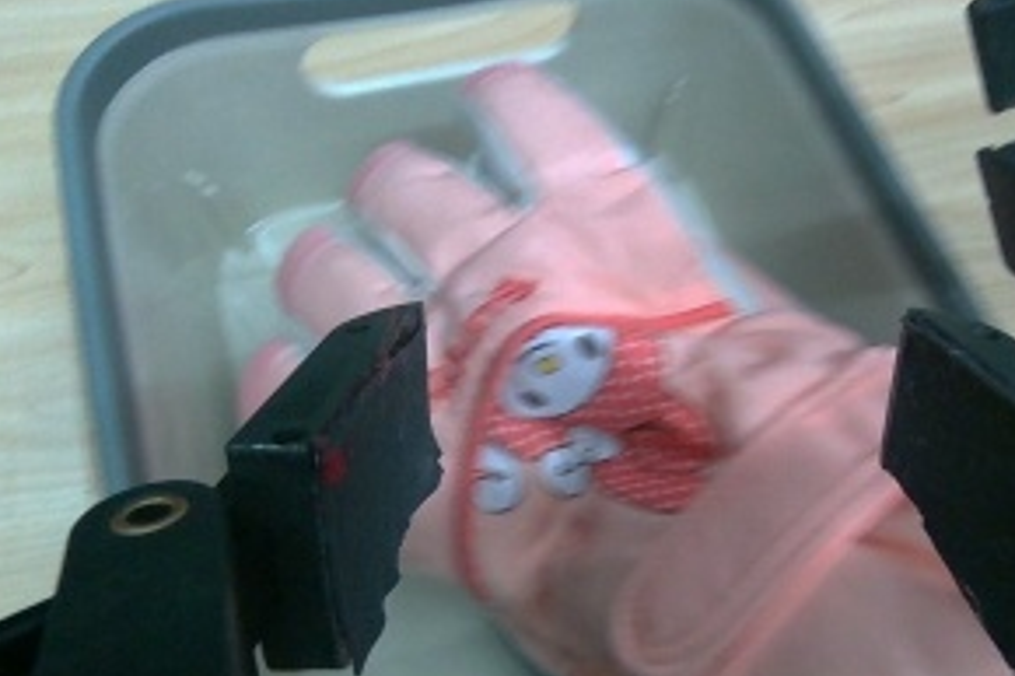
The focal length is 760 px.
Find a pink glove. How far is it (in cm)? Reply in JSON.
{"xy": [670, 520], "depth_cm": 13.0}
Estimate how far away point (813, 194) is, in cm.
23.0
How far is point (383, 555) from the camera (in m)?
0.08
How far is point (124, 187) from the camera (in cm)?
18.7
